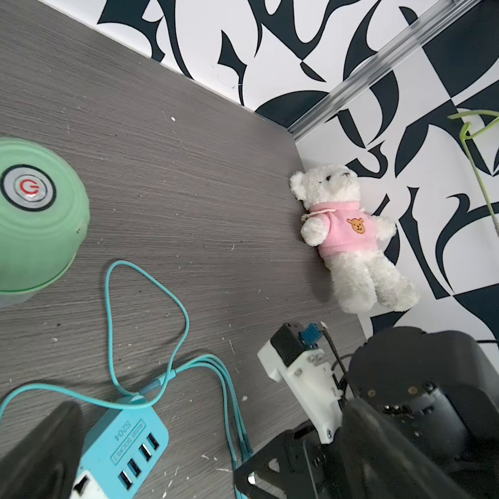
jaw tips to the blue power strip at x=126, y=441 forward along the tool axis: 89 mm.
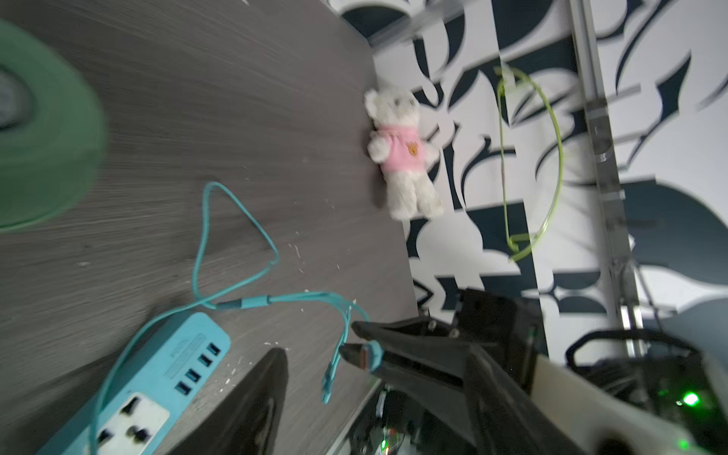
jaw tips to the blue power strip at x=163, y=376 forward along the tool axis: 61 mm.
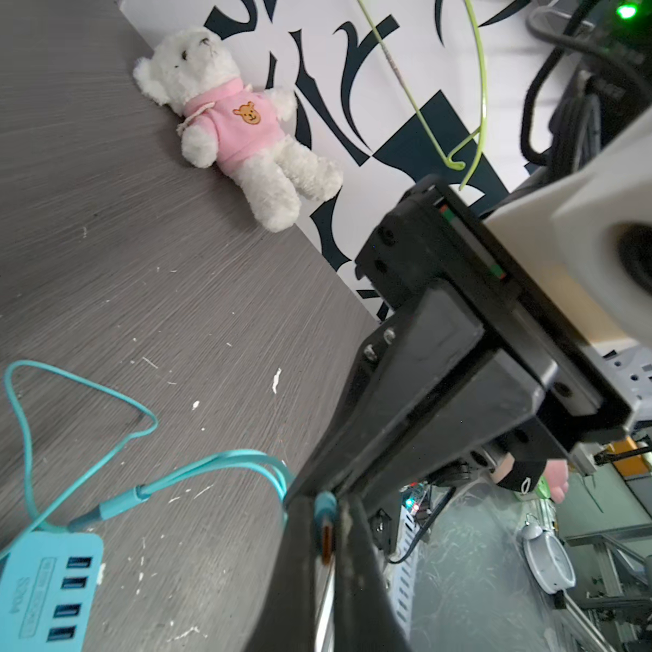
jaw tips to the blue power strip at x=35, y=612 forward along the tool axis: 46 mm.
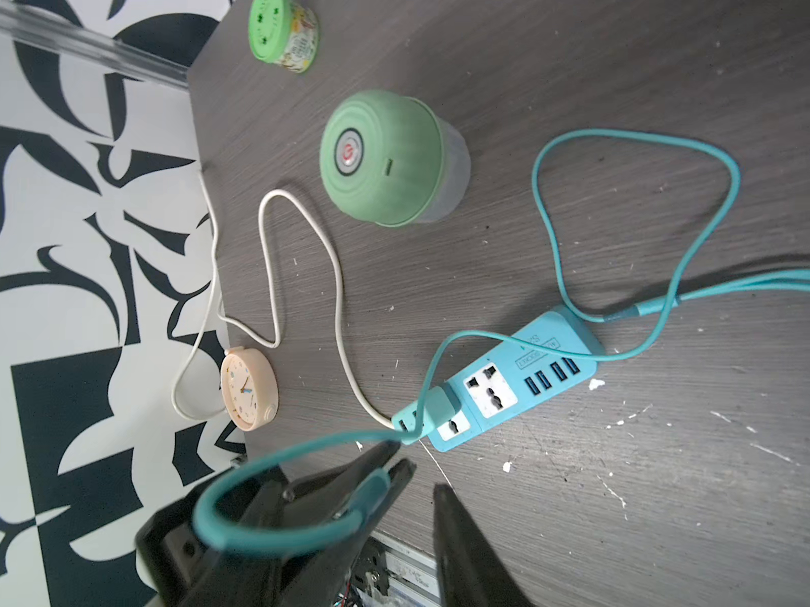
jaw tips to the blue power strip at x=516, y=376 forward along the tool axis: 148 mm.
